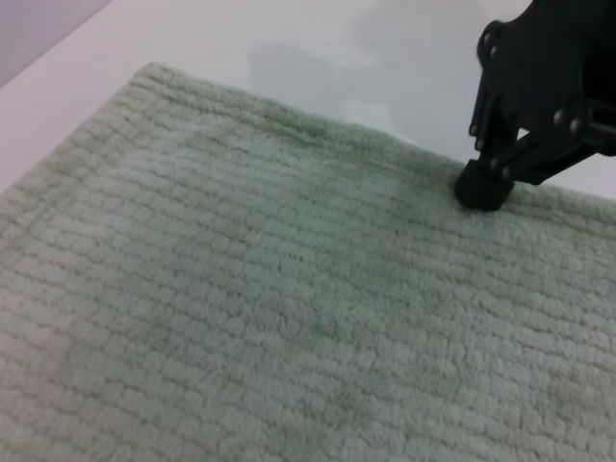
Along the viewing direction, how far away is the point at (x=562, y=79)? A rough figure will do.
22 centimetres
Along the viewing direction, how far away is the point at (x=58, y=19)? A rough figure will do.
36 centimetres
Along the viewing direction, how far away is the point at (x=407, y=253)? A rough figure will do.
26 centimetres
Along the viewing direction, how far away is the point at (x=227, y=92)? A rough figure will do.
33 centimetres
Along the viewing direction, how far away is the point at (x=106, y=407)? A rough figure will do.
22 centimetres
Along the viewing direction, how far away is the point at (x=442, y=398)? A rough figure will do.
22 centimetres
